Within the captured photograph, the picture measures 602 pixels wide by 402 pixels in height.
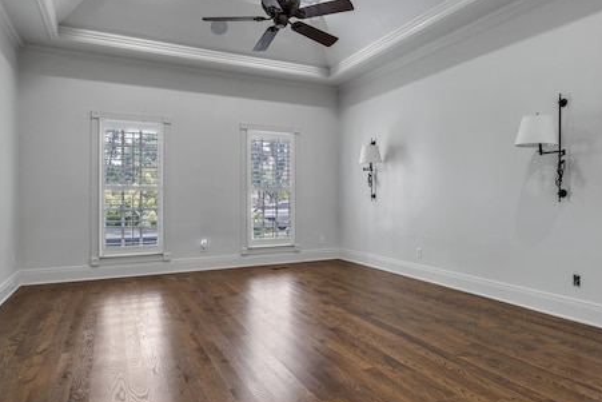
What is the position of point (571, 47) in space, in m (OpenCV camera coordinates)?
(2.43, -1.38, 3.70)

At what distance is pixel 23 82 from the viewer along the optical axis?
5102 mm

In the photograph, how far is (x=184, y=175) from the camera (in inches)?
235

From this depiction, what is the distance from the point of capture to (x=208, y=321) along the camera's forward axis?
143 inches

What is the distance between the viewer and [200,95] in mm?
6093

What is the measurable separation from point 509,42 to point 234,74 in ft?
12.4

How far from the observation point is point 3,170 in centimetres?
439

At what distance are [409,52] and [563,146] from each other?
8.16 ft

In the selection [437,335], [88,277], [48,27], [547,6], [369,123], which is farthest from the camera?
[369,123]

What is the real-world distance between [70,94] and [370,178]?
4337 millimetres

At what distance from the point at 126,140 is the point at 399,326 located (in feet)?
14.3

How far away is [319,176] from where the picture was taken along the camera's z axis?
276 inches

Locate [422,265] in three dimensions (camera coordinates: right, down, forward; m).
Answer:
(1.57, 0.82, 5.36)

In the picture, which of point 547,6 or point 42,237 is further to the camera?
point 42,237

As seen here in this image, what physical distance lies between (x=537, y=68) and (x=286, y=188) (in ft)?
12.9

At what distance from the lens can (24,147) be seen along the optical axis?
5.10m

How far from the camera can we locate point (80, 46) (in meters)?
5.17

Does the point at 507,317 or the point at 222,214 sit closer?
the point at 507,317

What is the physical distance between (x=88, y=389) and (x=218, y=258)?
3.82 m

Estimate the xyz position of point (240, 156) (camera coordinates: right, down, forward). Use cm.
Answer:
(-94, -69, 638)

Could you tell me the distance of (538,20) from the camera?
3.99 metres

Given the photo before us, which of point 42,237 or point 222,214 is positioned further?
point 222,214

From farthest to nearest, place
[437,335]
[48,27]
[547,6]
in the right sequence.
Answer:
[48,27] → [547,6] → [437,335]
